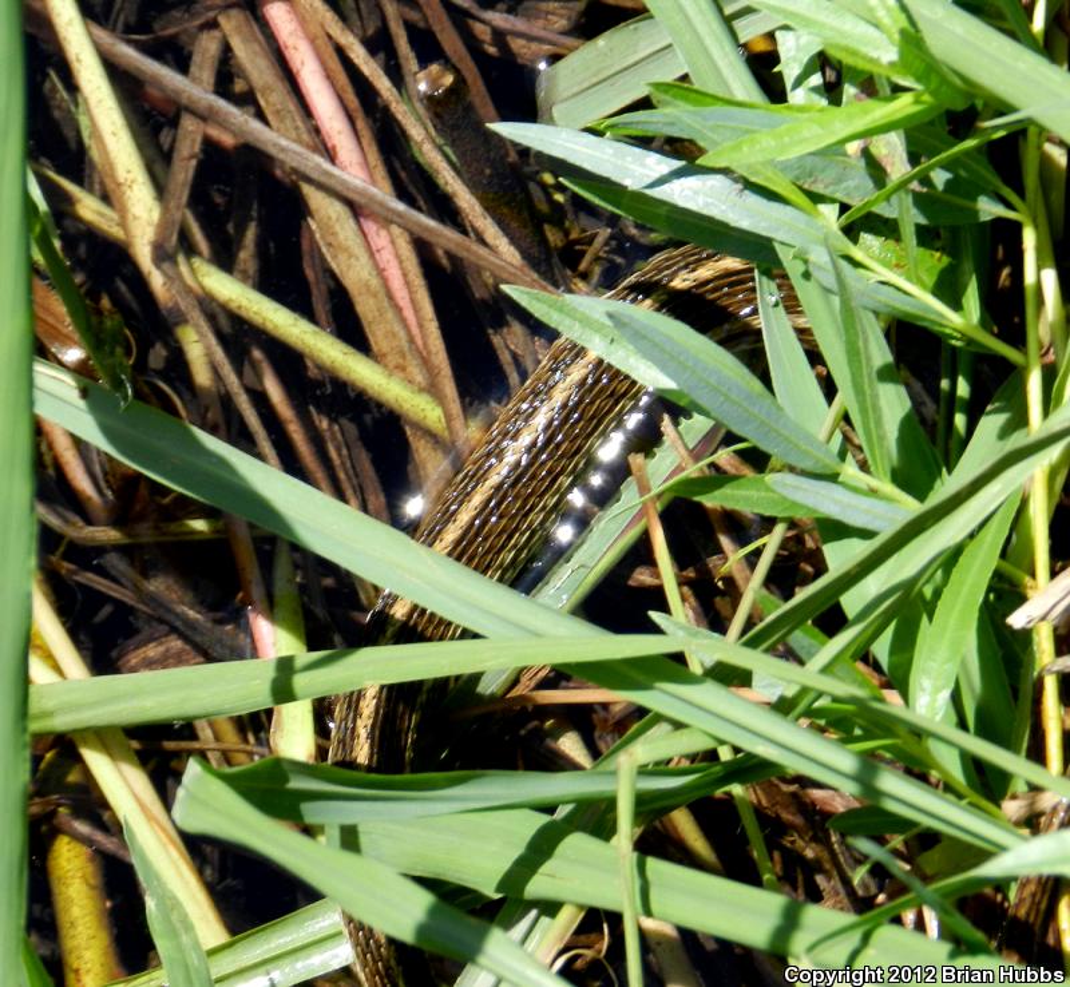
gripper opening for the narrow grass blade at 666,884 ... 1 cm
